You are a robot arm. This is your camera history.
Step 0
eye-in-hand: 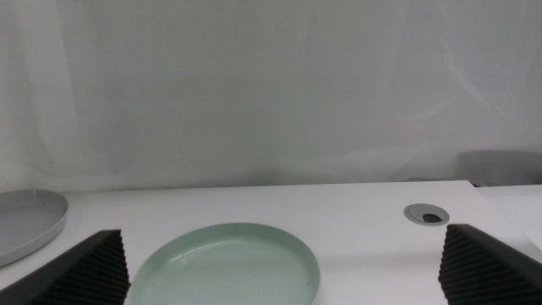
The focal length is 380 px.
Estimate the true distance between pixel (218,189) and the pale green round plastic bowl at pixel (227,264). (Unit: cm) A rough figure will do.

19 cm

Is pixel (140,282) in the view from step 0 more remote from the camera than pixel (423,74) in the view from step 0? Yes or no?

no

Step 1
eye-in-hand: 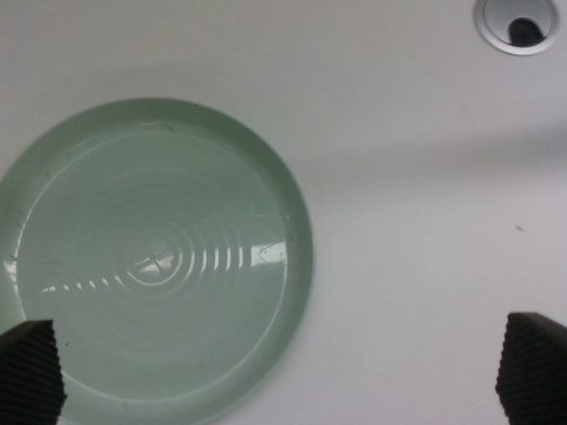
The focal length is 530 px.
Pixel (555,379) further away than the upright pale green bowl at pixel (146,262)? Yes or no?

no

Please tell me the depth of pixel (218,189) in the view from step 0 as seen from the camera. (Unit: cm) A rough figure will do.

60 cm

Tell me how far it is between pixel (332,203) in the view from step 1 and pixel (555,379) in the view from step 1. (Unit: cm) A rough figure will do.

23 cm

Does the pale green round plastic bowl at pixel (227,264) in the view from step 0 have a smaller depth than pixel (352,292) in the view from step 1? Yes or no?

no

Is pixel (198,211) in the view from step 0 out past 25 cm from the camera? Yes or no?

yes

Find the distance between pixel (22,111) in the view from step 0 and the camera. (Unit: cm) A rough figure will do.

56 cm

